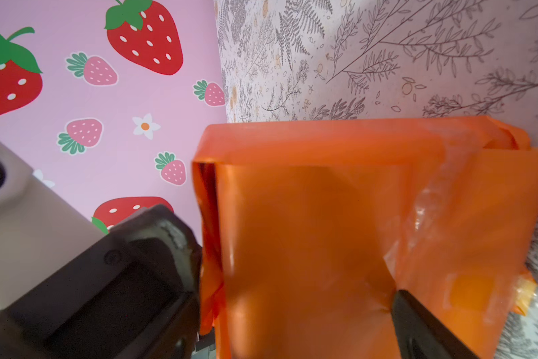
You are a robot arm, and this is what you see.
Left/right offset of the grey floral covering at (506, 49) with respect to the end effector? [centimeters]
10.0 centimeters to the right
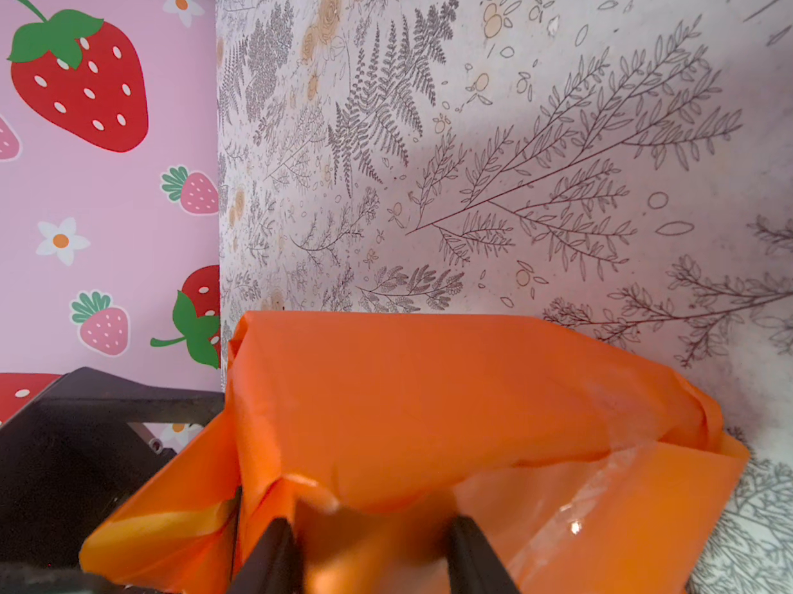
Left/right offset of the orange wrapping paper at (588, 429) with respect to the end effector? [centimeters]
5.4 centimeters to the right
